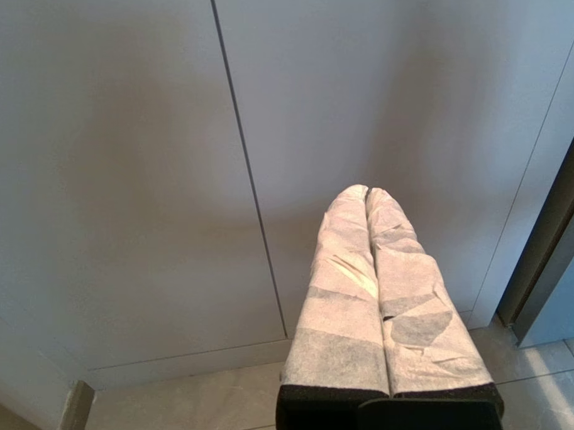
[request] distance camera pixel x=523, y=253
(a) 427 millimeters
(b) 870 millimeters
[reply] b
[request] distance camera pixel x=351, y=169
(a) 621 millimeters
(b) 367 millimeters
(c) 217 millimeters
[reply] a
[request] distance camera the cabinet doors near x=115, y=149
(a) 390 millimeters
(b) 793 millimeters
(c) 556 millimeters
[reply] c
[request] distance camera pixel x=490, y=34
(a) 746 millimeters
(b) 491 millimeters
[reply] b
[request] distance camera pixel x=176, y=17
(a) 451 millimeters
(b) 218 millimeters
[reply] a
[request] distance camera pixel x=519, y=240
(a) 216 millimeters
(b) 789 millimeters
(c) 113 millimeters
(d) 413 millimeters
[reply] b
